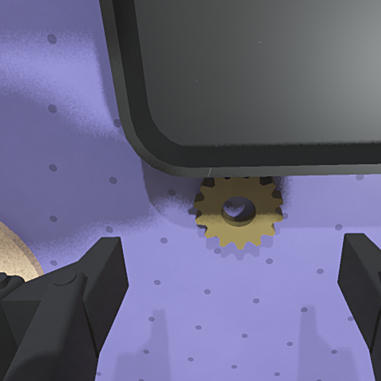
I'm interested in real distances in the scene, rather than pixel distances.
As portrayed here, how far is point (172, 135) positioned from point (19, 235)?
8.9cm

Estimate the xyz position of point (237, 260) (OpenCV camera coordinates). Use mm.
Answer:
(22, 33, 155)

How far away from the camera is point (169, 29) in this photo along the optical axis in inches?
4.51

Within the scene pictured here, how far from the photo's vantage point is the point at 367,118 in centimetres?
11.6

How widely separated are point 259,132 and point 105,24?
6.2cm

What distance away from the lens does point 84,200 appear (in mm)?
152

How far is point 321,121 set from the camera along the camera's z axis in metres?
0.119

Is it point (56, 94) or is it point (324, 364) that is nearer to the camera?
point (56, 94)

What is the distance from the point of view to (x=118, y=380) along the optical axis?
0.661ft

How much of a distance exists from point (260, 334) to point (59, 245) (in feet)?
0.364

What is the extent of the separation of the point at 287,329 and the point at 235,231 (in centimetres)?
7.1

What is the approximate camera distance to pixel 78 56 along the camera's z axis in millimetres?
126

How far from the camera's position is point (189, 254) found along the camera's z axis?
0.157 meters

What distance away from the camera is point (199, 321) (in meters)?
0.174

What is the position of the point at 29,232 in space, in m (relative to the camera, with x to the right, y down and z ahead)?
(-0.073, 0.019, 0.163)

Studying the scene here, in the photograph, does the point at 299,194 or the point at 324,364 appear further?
the point at 324,364
